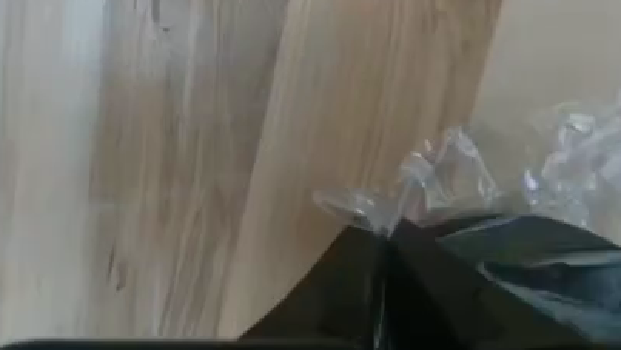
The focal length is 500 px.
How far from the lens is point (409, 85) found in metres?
0.103

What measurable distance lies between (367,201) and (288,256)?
0.070 feet

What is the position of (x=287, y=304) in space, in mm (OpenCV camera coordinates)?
(-3, 17, 67)

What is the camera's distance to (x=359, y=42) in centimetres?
10.1

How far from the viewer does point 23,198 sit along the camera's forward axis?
0.108 m

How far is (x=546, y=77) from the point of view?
103 mm

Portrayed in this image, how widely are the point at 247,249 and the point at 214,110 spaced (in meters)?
0.031

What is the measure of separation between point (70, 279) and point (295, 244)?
4.9 cm

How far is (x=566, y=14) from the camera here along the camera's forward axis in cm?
10.0

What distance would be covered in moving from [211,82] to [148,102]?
1.4 cm

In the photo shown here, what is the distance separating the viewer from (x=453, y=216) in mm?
111

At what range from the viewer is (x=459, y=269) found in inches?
3.06

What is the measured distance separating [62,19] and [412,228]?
0.262ft

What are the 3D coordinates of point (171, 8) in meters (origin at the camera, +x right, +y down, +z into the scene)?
(-0.027, -0.033, 0.098)

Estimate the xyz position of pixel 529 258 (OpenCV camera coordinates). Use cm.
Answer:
(5.0, 1.9, 11.1)

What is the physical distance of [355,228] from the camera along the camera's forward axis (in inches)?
3.83

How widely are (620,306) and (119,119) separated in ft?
0.394

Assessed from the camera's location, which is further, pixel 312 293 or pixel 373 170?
pixel 373 170

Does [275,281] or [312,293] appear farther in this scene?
[275,281]

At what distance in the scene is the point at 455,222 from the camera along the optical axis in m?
0.111
